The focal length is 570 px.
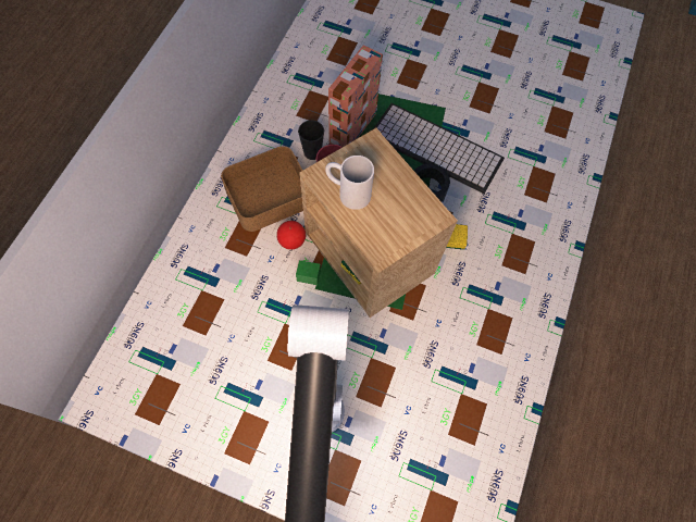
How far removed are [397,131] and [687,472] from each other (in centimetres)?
161.4

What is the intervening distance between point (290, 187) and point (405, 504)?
0.830m

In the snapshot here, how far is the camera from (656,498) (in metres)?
2.007

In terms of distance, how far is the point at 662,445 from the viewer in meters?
2.080

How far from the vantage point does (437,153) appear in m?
1.574

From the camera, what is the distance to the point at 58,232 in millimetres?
1142

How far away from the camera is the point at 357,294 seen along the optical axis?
1.404 m

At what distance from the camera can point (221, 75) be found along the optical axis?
1574mm

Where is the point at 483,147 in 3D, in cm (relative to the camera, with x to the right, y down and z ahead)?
(37.6, -31.6, 158.9)

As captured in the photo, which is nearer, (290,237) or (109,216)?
(109,216)

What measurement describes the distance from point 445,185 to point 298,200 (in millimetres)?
386

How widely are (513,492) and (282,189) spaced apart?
92.5 centimetres

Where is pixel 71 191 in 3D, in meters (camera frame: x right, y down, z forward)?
(-0.549, -0.137, 1.136)

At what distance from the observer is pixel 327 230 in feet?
4.331

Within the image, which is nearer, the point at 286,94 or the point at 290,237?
the point at 290,237

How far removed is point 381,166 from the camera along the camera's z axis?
123.1 centimetres

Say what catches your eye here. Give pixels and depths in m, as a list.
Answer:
- bin [264,188]: 1.535 m
- block [308,272]: 1.391 m
- keyboard [439,148]: 1.581 m
- cup [311,134]: 1.553 m

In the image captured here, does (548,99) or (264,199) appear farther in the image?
(548,99)
